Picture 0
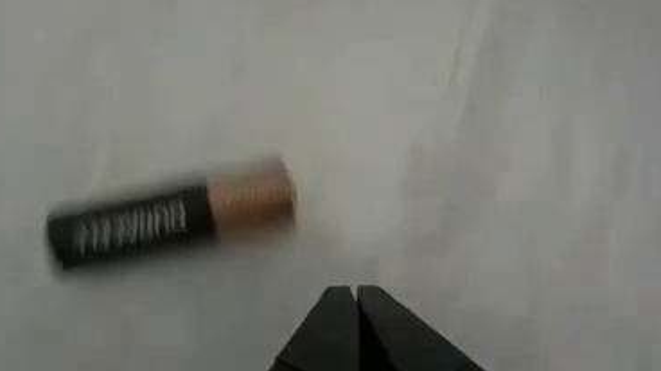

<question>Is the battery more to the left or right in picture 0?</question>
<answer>Left.</answer>
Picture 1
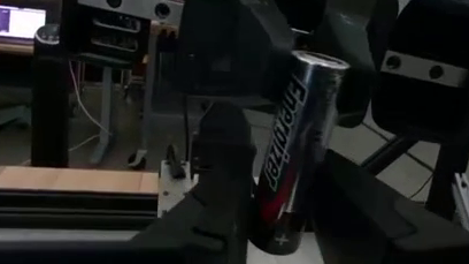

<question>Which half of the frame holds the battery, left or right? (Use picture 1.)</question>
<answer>Right.</answer>
